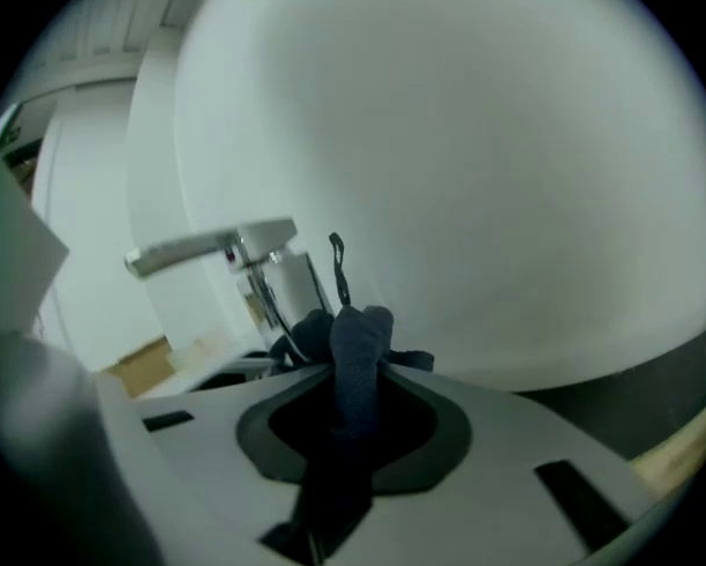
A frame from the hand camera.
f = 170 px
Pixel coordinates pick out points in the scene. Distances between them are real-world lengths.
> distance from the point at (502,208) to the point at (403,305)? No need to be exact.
About 10 centimeters.
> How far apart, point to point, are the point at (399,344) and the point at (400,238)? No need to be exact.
About 10 centimeters.
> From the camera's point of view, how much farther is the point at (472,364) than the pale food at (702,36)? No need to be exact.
Not found.
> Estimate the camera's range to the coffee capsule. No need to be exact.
No coffee capsule in view.
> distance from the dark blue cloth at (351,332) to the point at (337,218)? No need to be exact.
About 10 centimeters.
